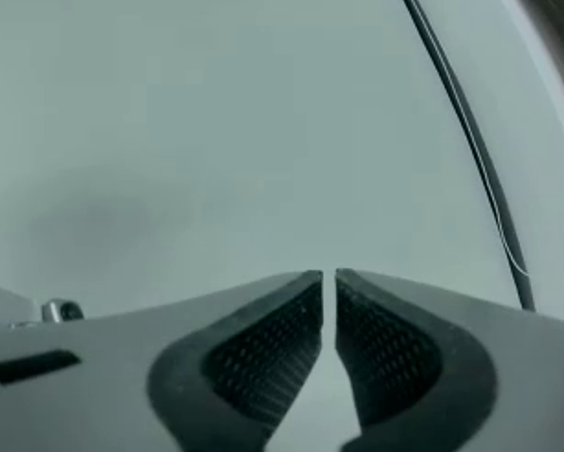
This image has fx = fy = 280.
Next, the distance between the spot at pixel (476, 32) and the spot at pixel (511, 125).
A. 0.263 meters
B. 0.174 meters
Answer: A
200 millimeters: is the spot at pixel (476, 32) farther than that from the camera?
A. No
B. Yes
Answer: B
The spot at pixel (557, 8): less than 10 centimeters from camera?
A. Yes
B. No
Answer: B
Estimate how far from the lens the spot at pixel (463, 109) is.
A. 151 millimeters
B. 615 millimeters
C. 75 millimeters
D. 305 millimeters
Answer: B
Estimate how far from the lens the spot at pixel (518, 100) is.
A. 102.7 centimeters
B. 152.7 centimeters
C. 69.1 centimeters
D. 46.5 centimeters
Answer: D
